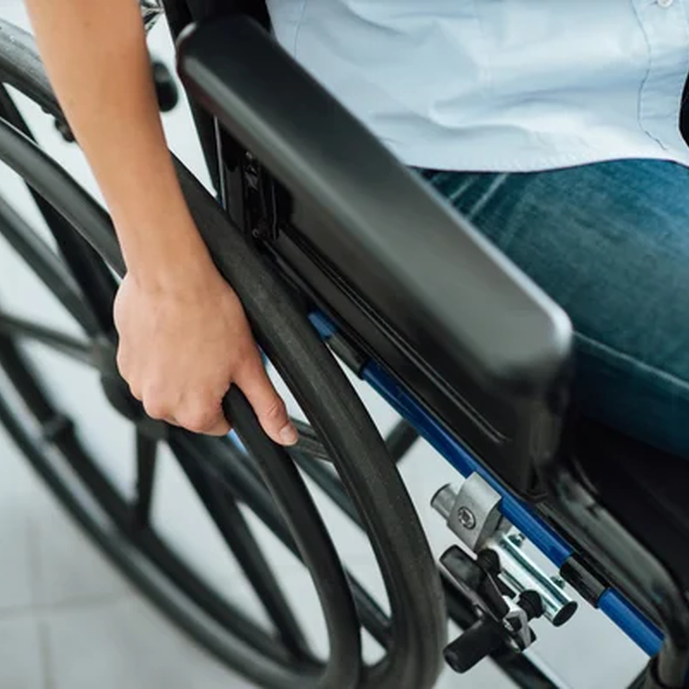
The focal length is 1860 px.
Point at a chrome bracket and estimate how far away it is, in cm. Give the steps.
Pixel: (503, 546)
Edges: (446, 486), (567, 620)
Size in pixels = sqrt((567 - 446)^2 + (620 - 486)^2) = 181 px
True size ≈ 11.7 cm
Distance from the camera = focal length * true size / size in pixels = 1860 * 11.7 / 181 = 120.2 cm
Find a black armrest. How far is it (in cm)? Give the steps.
Pixel: (384, 231)
Edges: (195, 28), (557, 424)
Size in pixels = sqrt((557 - 195)^2 + (424 - 28)^2) = 537 px
True size ≈ 27.7 cm
Distance from the camera = focal length * true size / size in pixels = 1860 * 27.7 / 537 = 95.9 cm
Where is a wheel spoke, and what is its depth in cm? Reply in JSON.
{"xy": [59, 228], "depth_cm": 142.6}
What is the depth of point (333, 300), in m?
1.181
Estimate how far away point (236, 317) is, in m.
1.119
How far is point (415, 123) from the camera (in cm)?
114.8
